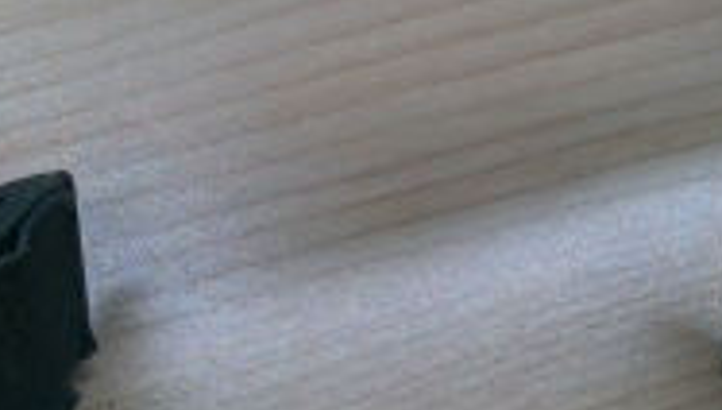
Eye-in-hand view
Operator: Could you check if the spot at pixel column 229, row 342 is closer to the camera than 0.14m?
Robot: Yes
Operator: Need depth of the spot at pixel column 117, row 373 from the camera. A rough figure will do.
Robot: Its depth is about 0.10m.
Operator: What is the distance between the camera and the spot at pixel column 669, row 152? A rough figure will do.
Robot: Close to 0.12m.
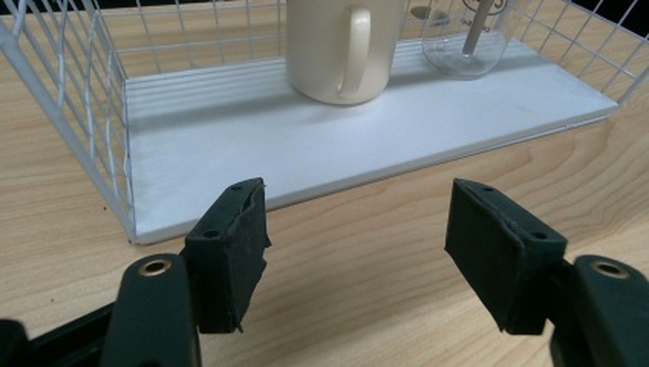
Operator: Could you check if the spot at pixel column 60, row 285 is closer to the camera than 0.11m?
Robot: No
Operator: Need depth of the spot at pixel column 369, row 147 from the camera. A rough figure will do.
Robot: Its depth is about 0.23m.
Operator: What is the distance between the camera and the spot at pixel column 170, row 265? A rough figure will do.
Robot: Close to 0.07m.
